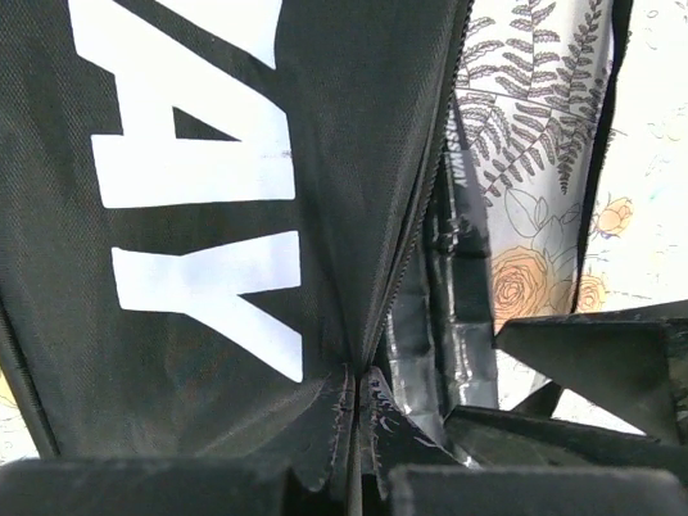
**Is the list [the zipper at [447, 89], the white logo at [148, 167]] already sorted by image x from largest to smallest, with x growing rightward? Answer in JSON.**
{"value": "yes"}

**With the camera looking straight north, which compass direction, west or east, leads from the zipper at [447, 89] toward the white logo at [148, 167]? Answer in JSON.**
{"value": "west"}

